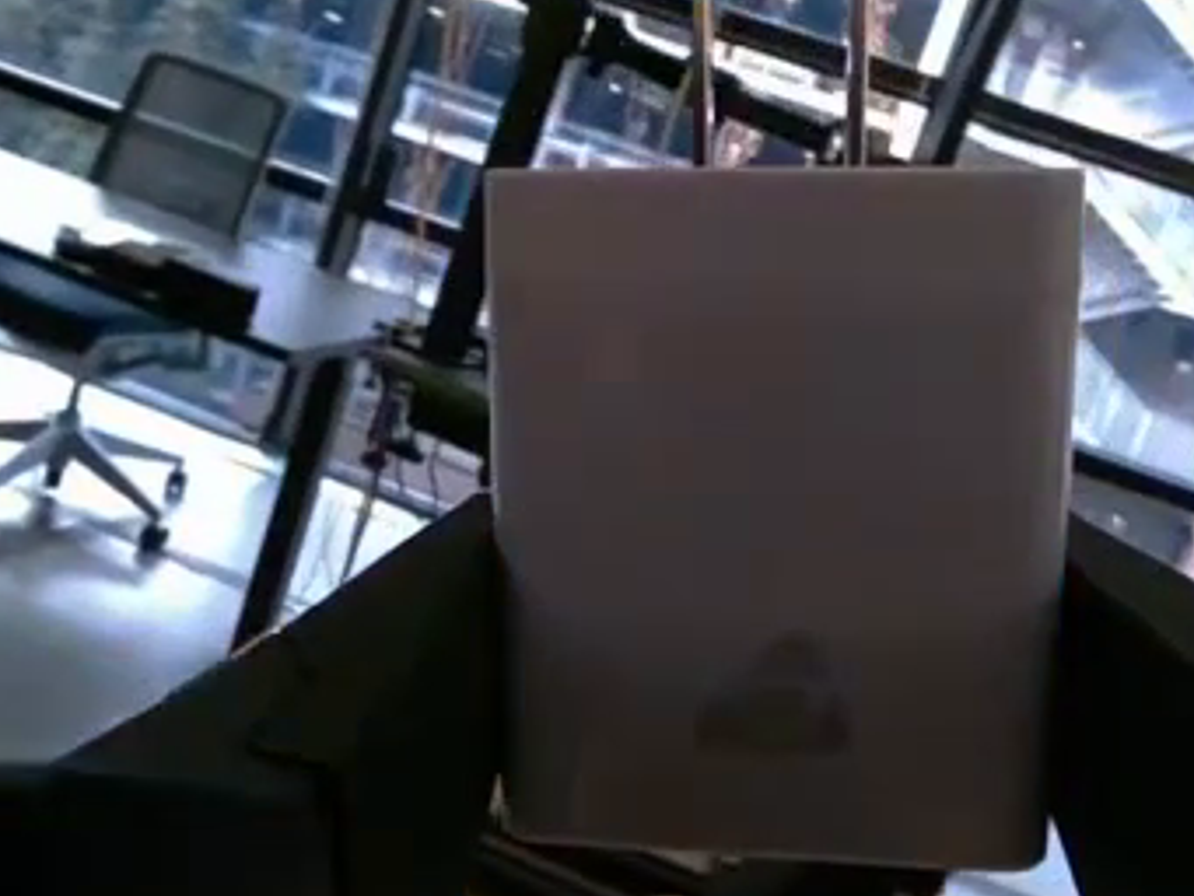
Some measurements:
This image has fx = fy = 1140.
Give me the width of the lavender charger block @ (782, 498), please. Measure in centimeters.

4.4 cm.

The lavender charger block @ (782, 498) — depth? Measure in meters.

0.088 m.

